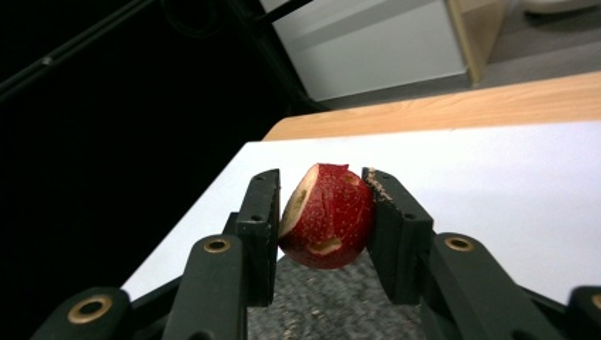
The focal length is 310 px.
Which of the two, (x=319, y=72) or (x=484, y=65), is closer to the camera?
(x=484, y=65)

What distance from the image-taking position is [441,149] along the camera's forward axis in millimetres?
315

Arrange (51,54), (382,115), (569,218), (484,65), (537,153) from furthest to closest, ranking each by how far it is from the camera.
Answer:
(484,65) → (51,54) → (382,115) → (537,153) → (569,218)

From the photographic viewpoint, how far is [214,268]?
6.1 cm

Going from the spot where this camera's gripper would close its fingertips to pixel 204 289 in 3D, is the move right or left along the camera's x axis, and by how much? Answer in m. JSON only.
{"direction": "left", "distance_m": 0.026}

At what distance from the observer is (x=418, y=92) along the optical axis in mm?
1468

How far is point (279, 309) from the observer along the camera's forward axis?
27.1 centimetres

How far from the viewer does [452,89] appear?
1.385 meters

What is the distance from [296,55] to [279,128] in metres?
1.168

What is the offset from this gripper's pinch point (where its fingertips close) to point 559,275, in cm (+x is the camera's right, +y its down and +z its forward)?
(15.1, 5.6, 7.6)

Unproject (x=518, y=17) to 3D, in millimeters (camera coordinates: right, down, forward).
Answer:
(1063, -744, 1481)

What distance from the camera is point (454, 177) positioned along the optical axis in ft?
0.928

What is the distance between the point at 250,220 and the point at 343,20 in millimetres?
1526

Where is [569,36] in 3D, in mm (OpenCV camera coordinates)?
(1061, -530, 1202)

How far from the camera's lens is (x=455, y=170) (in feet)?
0.945

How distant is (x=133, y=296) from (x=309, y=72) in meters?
1.465

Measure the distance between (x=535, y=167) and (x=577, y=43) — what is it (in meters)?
1.337

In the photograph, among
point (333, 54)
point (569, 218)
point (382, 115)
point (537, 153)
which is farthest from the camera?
point (333, 54)

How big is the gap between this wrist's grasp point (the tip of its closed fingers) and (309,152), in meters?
0.353

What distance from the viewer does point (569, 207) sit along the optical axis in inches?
8.33

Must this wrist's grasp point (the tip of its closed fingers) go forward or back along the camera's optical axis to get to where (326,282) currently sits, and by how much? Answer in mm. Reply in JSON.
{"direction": "forward", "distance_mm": 152}

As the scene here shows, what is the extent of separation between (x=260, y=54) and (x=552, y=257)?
1.229 meters

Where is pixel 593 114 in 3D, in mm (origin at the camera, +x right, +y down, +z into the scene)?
(253, -49, 263)

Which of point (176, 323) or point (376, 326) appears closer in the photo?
point (176, 323)

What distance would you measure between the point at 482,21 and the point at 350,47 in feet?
1.879

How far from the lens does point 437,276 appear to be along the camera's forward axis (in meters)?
0.064

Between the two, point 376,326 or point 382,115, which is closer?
point 376,326
